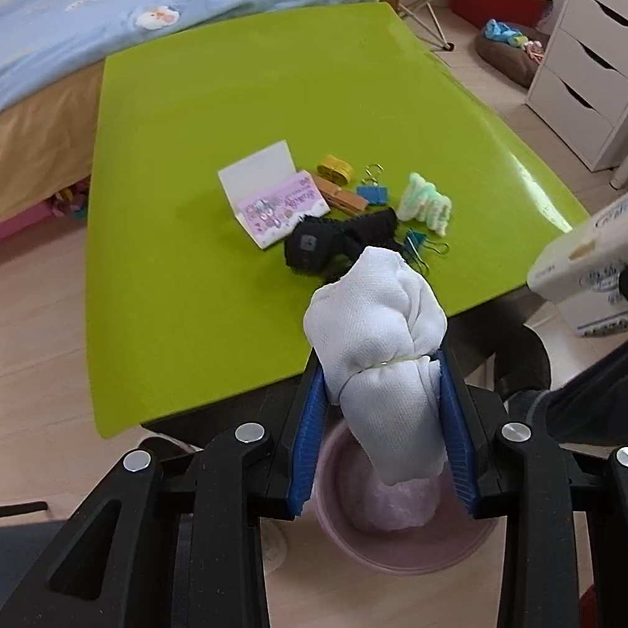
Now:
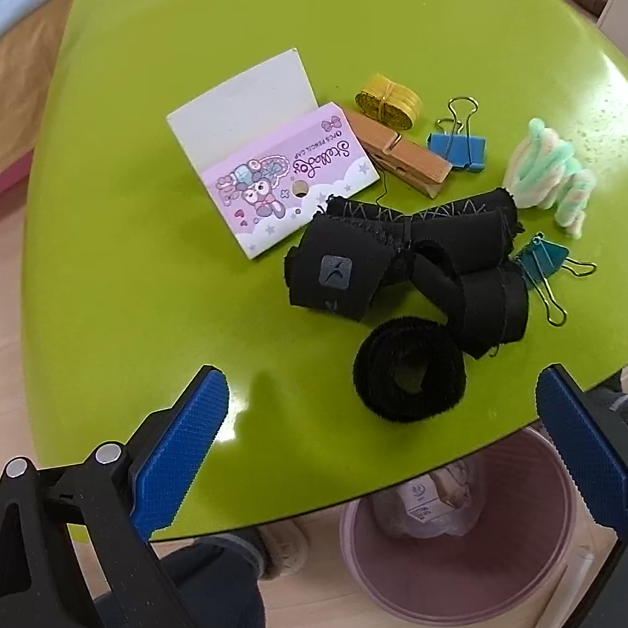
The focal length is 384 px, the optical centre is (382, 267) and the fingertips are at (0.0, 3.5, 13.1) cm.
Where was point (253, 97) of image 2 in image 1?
[263, 165]
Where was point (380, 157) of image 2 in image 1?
[330, 198]
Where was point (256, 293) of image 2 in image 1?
[267, 268]
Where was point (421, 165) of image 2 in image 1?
[352, 201]
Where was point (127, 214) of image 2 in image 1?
[183, 229]
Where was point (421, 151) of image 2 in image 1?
[352, 195]
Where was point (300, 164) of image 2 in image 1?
[288, 201]
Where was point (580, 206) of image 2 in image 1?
[437, 215]
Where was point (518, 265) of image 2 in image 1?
[402, 245]
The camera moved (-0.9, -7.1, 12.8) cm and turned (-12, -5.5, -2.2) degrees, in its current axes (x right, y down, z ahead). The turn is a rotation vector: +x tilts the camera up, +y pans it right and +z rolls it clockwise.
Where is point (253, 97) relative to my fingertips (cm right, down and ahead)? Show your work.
In image 1: (263, 165)
Lens distortion: noticeable, but triangulation still works here
Corrected for the turn = (263, 165) rotated by (12, 5.5, 2.2) degrees = (300, 72)
Parallax in x = 300 - 253 = 47 px
Pixels from centre = 300 - 382 = -82 px
Depth = (focal length · move right - pixels from centre · move ahead) / parallax = (384 · (-0.9) - (-82) · 12.8) / 47 = (-345.6 - (-1049.6)) / 47 = 704 / 47 = 15.0 cm
Right of the camera ≈ -5.7 cm
Down from the camera ≈ -7.5 cm
Offset = (right, down, depth) - fingertips = (-5.7, -7.5, 15.0) - (0.0, 3.5, 13.1) = (-5.7, -11.0, 1.9) cm
Would closing now pinch that exact spot? no
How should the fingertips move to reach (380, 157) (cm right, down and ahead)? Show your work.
In image 1: (330, 198)
Lens distortion: small
Corrected for the turn = (330, 198) rotated by (12, 5.5, 2.2) degrees = (370, 110)
Parallax in y = 110 - 157 = -47 px
Pixels from centre = 110 - 267 = -157 px
Depth = (focal length · move down - pixels from centre · move ahead) / parallax = (384 · (-7.1) - (-157) · 12.8) / (-47) = (-2726.4 - (-2009.6)) / (-47) = -716.8 / (-47) = 15.3 cm
Right of the camera = (x - centre x) · depth / focal length = (380 - 382) · 15.3 / 384 = -0.1 cm
Down from the camera = (y - centre y) · depth / focal length = (157 - 267) · 15.3 / 384 = -4.4 cm
Offset = (right, down, depth) - fingertips = (-0.1, -4.4, 15.3) - (0.0, 3.5, 13.1) = (-0.1, -7.9, 2.2) cm
Would closing now pinch that exact spot? no
